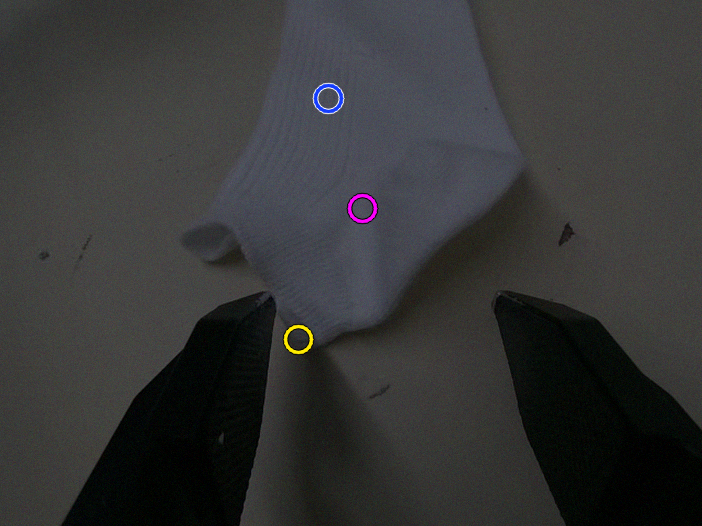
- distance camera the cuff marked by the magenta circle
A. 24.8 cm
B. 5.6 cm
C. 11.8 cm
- C.
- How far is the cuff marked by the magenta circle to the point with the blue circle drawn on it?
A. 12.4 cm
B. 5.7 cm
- B.
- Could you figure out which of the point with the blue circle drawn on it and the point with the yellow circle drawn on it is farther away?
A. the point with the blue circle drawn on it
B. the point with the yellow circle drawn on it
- A.
